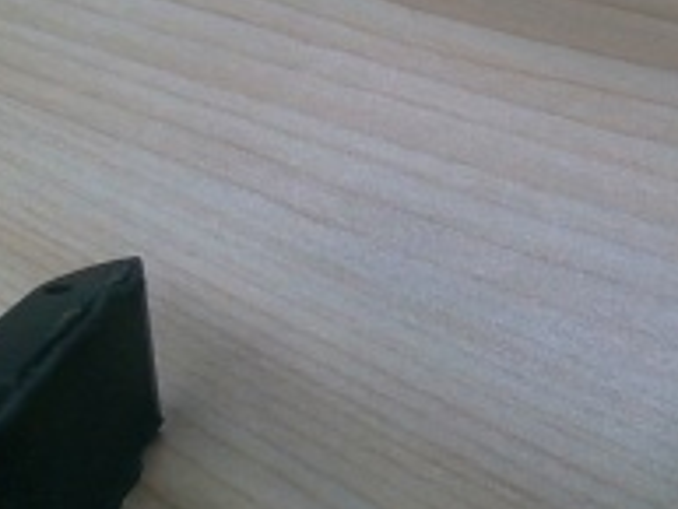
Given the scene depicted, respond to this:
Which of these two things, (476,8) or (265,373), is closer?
(265,373)

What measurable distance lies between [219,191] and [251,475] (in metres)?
0.04

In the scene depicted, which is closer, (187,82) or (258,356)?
(258,356)

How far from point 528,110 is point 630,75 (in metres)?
0.02

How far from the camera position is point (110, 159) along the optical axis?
4.86 inches

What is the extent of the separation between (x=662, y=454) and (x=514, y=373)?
0.070 feet

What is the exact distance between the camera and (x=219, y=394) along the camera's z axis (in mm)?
105

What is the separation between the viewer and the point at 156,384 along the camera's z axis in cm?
10.3

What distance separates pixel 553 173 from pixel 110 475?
75 mm

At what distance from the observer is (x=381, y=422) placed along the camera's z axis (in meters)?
0.10

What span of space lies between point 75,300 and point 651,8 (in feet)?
0.35

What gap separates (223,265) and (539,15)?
0.227ft

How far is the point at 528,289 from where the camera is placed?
107 mm

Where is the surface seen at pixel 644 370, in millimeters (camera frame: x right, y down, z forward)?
(42, 16, 101)

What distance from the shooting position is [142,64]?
13.2cm

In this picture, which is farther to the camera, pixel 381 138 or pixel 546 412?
pixel 381 138

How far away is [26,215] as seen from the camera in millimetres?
120

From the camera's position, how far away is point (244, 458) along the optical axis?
3.96 inches

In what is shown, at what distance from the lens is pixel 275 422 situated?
102 millimetres

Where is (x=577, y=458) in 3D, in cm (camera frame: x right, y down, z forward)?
(3.1, 2.6, 9.6)

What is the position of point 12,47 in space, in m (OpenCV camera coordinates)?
(-0.055, -0.036, 0.136)
